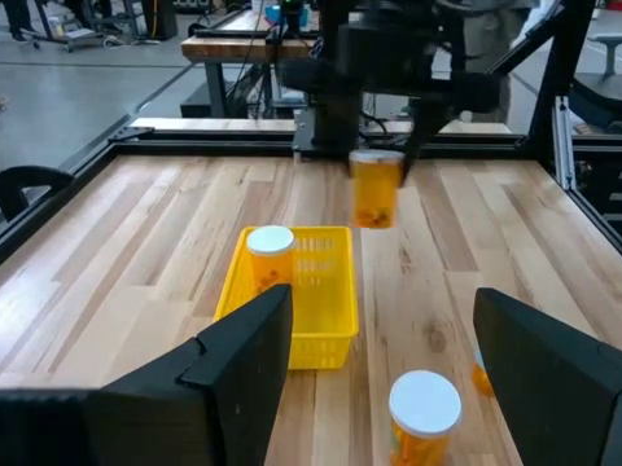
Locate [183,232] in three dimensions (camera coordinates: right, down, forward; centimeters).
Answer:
(-15.9, -0.1, 54.7)

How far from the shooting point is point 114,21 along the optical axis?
5.256 metres

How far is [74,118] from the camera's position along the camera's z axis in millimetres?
3456

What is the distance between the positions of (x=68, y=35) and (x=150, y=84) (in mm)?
1706

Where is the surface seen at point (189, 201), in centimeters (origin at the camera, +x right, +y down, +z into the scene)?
(-16.9, -4.5, 61.4)

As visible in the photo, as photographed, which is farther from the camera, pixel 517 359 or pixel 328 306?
pixel 328 306

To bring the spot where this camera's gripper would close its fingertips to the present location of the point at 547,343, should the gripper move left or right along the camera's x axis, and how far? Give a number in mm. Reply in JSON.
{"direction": "right", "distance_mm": 21}

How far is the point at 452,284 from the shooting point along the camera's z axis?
444 millimetres

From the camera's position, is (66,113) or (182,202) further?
(66,113)

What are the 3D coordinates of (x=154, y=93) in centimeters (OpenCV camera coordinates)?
(-137.9, -124.1, 388.6)

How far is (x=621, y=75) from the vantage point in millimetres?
2121

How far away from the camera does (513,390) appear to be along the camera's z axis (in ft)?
0.269

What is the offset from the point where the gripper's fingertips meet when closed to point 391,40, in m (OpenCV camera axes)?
(0.035, -0.152, 0.177)

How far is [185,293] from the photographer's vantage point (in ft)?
1.484

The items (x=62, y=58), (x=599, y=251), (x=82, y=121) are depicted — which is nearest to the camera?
(x=599, y=251)

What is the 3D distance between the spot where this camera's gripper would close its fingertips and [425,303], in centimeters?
33.3

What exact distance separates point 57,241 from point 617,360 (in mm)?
595

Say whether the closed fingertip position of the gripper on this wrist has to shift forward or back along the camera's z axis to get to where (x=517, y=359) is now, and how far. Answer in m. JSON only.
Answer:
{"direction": "back", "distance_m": 0.027}

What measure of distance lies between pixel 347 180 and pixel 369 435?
1.368 ft

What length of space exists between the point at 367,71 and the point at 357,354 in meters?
0.237

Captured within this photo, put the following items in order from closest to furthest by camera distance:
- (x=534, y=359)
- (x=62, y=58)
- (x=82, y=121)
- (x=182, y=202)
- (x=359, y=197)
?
(x=534, y=359)
(x=359, y=197)
(x=182, y=202)
(x=82, y=121)
(x=62, y=58)

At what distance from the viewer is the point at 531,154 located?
0.693m

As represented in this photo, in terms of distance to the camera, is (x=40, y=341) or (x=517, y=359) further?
(x=40, y=341)

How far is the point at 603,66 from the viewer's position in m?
2.264

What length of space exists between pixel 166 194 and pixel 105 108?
11.494 feet

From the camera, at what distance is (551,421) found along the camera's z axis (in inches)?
2.73

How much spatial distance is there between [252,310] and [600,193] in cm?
82.3
